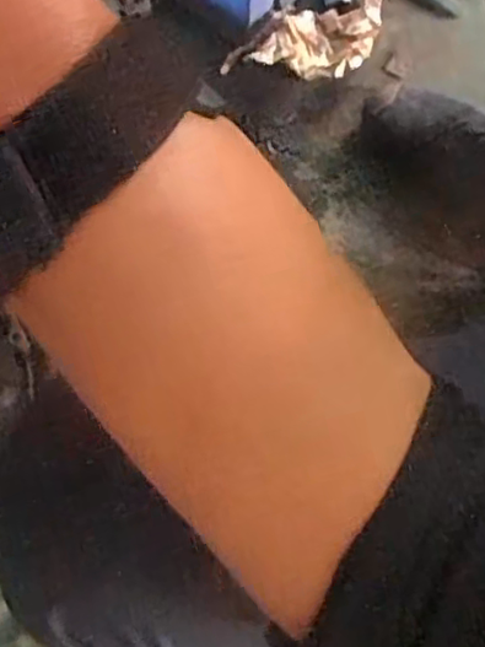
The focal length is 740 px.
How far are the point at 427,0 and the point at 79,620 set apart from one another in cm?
67.2

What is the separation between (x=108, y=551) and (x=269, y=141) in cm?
41.0

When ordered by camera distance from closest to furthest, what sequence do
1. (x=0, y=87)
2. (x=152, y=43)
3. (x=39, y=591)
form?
(x=0, y=87), (x=39, y=591), (x=152, y=43)

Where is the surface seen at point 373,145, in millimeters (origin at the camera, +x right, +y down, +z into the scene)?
(126, -171, 726)

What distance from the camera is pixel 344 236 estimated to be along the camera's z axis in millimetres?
714

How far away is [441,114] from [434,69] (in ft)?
0.155

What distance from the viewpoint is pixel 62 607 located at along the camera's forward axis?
1.983ft

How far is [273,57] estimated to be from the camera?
2.381ft

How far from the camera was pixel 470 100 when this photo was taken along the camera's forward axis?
72.6 cm

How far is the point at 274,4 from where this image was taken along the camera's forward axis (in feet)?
2.404

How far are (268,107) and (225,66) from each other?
5.7cm

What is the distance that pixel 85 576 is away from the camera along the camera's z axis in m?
0.615

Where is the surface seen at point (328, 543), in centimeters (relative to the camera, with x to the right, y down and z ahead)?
(1.7, 4.4, 14.6)

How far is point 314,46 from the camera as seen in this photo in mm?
729

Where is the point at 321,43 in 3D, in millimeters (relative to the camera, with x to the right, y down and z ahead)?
(75, -270, 730)

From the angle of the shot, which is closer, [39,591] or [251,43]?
[39,591]

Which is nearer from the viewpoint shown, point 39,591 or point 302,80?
point 39,591

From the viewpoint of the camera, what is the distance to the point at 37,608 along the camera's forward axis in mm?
603

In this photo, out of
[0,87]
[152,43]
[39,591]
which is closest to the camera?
[0,87]

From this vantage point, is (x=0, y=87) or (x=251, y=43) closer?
(x=0, y=87)

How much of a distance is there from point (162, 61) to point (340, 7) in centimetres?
18.3

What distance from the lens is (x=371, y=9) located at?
0.732 m

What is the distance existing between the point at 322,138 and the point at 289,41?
0.100 meters
